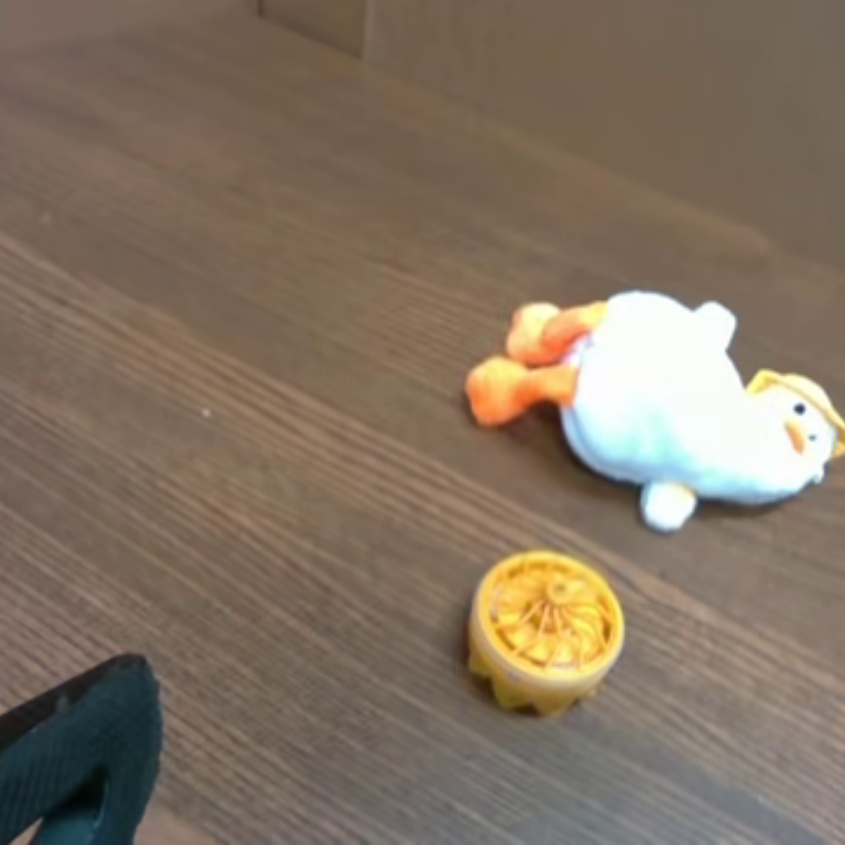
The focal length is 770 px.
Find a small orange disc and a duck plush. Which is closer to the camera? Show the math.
Small orange disc: at (545, 630), depth: about 24.6 cm
Duck plush: at (686, 423), depth: about 30.8 cm
Depths: 24.6 < 30.8
Answer: small orange disc
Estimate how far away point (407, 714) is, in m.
0.241
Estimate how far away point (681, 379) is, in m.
0.308
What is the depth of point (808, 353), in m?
0.472
